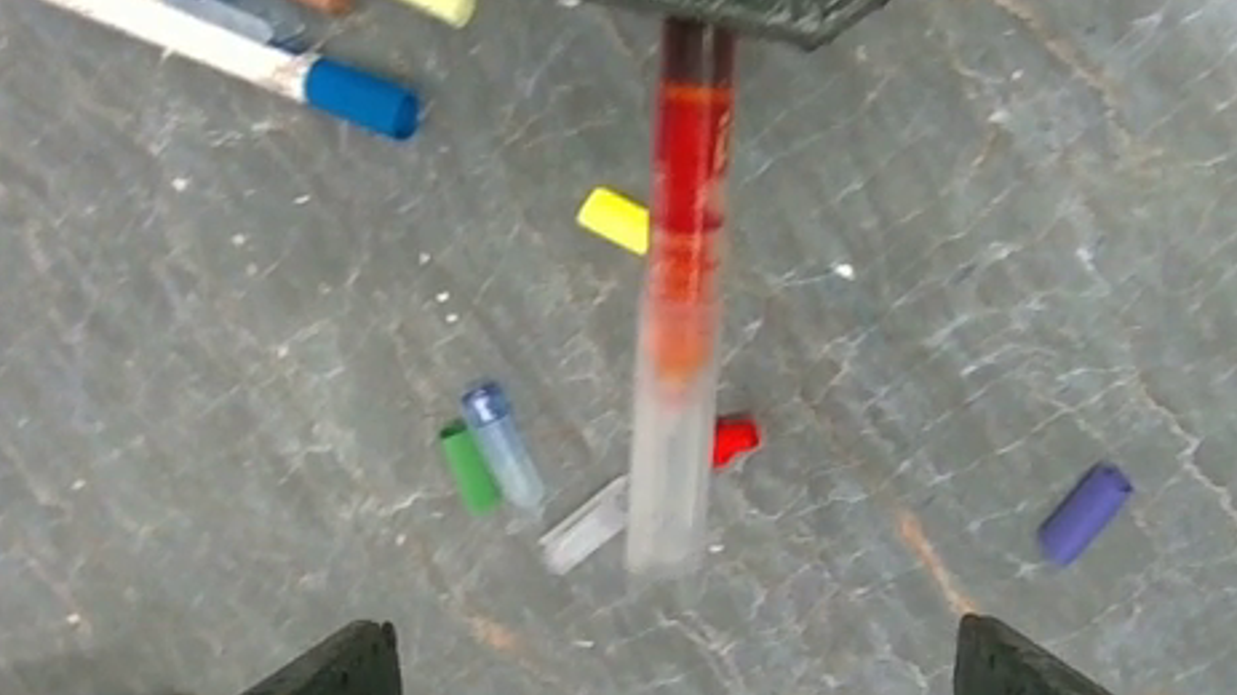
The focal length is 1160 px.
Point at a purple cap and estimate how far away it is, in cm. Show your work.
Location: (1091, 506)
Edges: (1045, 557), (1121, 471)
Apparent size = √((1121 − 1045)² + (557 − 471)²) = 115 px
Physical size ≈ 3.3 cm
Depth = focal length × physical size / apparent size = 1160 × 3.3 / 115 = 33.3 cm
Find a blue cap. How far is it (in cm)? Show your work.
Location: (367, 100)
Edges: (309, 77), (418, 121)
Apparent size = √((418 − 309)² + (121 − 77)²) = 118 px
Physical size ≈ 3.4 cm
Depth = focal length × physical size / apparent size = 1160 × 3.4 / 118 = 33.4 cm
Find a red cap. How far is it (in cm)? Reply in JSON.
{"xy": [738, 429], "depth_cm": 35.6}
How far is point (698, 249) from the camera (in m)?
0.146
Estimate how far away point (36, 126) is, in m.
0.393
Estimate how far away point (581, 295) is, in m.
0.359
